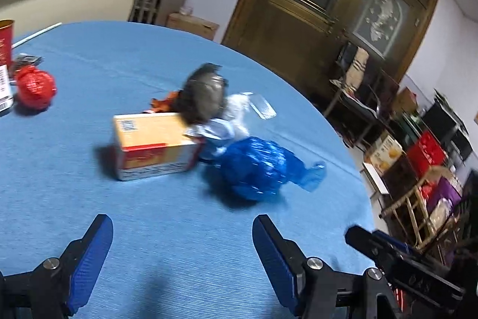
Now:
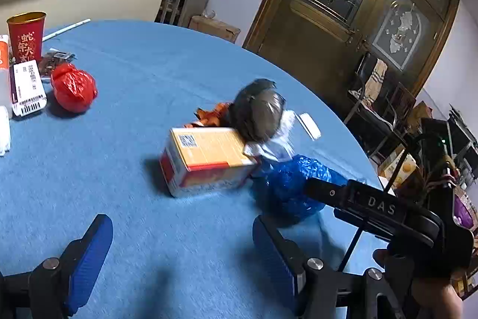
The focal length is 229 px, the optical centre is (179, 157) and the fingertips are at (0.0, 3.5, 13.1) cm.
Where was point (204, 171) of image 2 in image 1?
[142, 152]
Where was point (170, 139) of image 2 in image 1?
[113, 125]
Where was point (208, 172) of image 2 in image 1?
[148, 154]
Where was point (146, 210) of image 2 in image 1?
[94, 193]
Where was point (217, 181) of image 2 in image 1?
[161, 163]
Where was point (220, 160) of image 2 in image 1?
[159, 141]
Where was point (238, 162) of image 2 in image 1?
[177, 142]
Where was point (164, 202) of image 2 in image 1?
[111, 185]
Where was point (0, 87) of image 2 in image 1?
out of view
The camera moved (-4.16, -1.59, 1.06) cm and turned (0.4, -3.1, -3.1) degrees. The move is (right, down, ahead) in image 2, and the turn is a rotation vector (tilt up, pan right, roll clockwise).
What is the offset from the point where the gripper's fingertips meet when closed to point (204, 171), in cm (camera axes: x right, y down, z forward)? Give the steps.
In image 1: (142, 152)
Lens distortion: small
Without the rotation = (142, 152) rotated by (-0.4, 3.1, 3.1) degrees = (155, 152)
Shift in x = 155 − 204 = -49 px
Pixels from centre = 155 − 179 = -24 px
Depth = (focal length × move right − pixels from centre × move ahead) / shift = (229 × (-4.16) − (-24) × 1.06) / (-49) = (-952.64 − (-25.44)) / (-49) = -927.2 / (-49) = 18.9 cm
Right of the camera = (x − centre x) × depth / focal length = (204 − 179) × 18.9 / 229 = 2.1 cm
Down from the camera = (y − centre y) × depth / focal length = (171 − 157) × 18.9 / 229 = 1.2 cm
From the fingertips = (right, down, depth) − fingertips = (2.1, 1.2, 18.9) − (0.0, 3.5, 13.1) = (2.1, -2.3, 5.8) cm
Between the fingers? no
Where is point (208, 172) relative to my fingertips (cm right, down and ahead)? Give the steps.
In image 1: (148, 154)
Lens distortion: small
Without the rotation = (148, 154) rotated by (-0.4, 3.1, 3.1) degrees = (161, 154)
Shift in x = 161 − 208 = -47 px
Pixels from centre = 161 − 179 = -18 px
Depth = (focal length × move right − pixels from centre × move ahead) / shift = (229 × (-4.16) − (-18) × 1.06) / (-47) = (-952.64 − (-19.08)) / (-47) = -933.56 / (-47) = 19.9 cm
Right of the camera = (x − centre x) × depth / focal length = (208 − 179) × 19.9 / 229 = 2.5 cm
Down from the camera = (y − centre y) × depth / focal length = (172 − 157) × 19.9 / 229 = 1.3 cm
From the fingertips = (right, down, depth) − fingertips = (2.5, 1.3, 19.9) − (0.0, 3.5, 13.1) = (2.5, -2.2, 6.8) cm
Between the fingers? no
